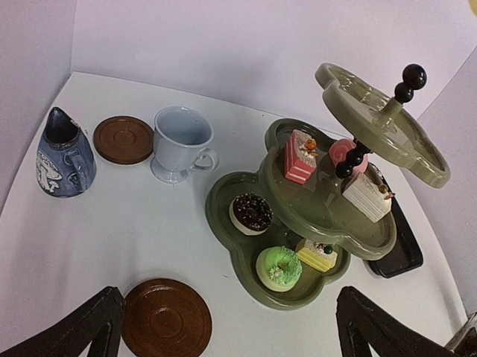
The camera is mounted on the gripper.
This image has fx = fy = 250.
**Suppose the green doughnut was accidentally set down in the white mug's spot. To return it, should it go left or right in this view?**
right

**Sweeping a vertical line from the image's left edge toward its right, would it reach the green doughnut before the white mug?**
no

